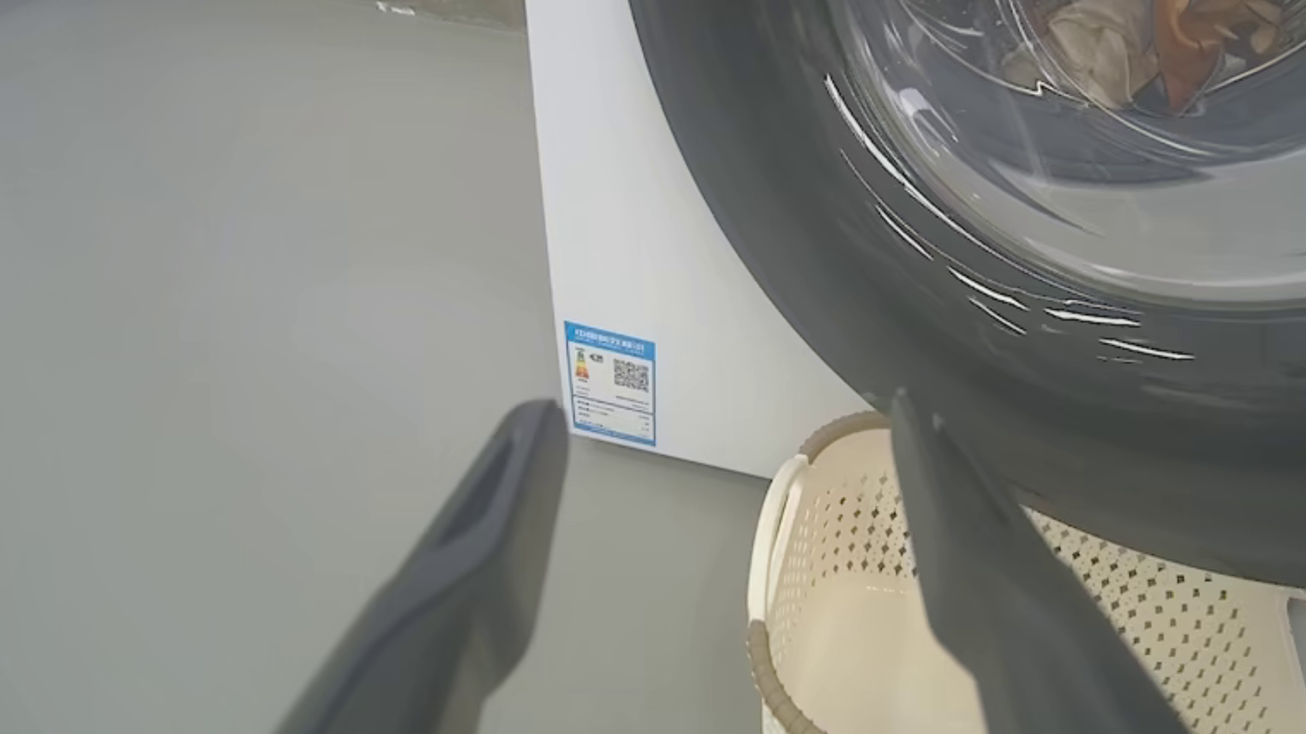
1. Work out how far the blue-edged label seen at (611, 359) is from the camera's viewpoint. Measure in centimeters.
58.3
2. Any idea how wide the blue-edged label seen at (611, 359) is (centimeters)?
6.3
